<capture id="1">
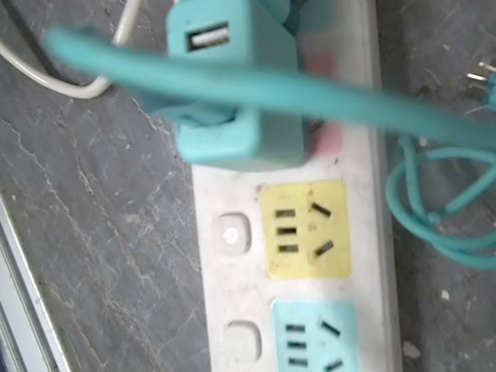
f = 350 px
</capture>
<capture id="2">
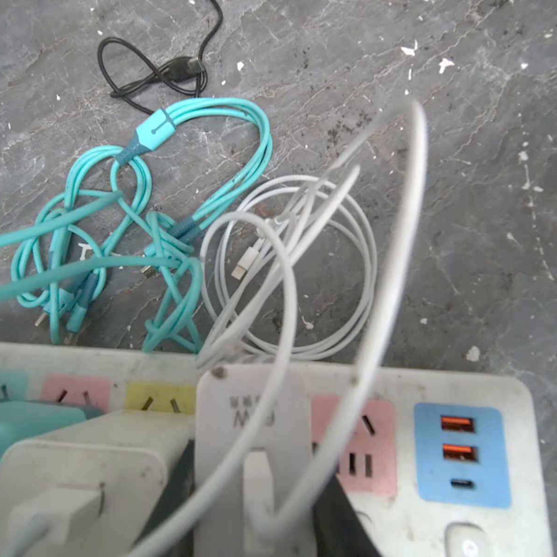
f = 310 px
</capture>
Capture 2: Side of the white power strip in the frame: right.
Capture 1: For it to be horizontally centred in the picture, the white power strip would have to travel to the left.
